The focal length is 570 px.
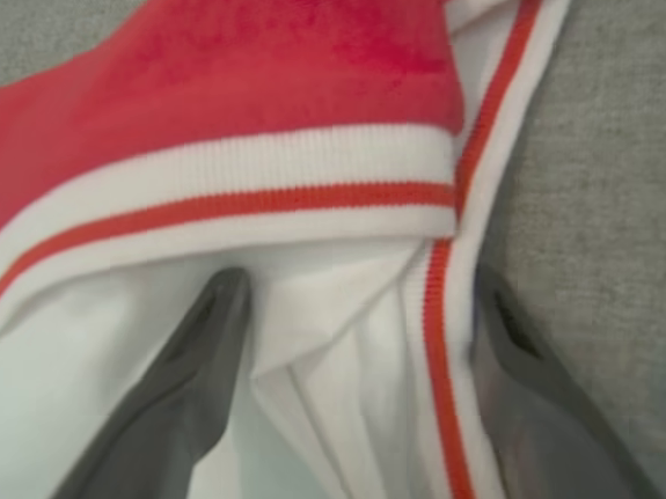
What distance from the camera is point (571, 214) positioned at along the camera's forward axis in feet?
0.283

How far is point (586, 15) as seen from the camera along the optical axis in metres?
0.089

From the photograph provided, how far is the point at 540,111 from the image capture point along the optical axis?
0.090m

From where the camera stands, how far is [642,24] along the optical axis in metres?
0.085

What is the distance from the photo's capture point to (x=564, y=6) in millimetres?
88

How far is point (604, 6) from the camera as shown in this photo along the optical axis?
88 mm

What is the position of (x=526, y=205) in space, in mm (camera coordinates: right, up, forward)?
(30, 7, 90)

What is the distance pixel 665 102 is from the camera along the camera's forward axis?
3.24 inches

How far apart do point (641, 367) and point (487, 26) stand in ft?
0.190

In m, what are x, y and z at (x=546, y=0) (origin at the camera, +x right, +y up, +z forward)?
(0.033, 0.039, 0.088)

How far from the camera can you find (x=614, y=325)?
82 millimetres

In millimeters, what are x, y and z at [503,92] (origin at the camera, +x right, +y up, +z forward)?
(27, 25, 90)

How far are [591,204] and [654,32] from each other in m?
0.028

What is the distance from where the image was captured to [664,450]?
7.7 centimetres

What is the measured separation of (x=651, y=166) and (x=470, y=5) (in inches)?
1.47
